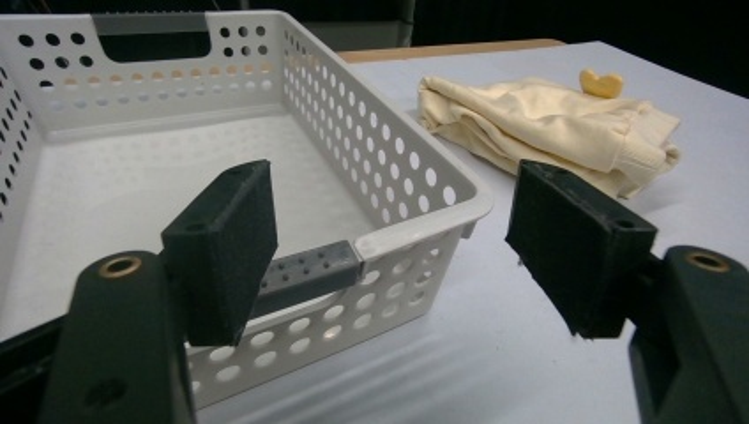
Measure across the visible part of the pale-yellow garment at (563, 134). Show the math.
Actual size ≈ 21.2 cm
Opposite edges: (419, 104), (676, 158)
Apparent size = √((676 − 419)² + (158 − 104)²) = 263 px
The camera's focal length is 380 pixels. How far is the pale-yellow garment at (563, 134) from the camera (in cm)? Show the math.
Distance from the camera = focal length × actual size / apparent size = 380 × 21.2 / 263 = 30.6 cm
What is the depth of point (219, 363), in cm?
14.2
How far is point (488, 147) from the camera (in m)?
0.321
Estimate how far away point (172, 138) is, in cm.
31.2
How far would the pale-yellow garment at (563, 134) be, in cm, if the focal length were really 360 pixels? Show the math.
Distance from the camera = focal length × actual size / apparent size = 360 × 21.2 / 263 = 29.0 cm
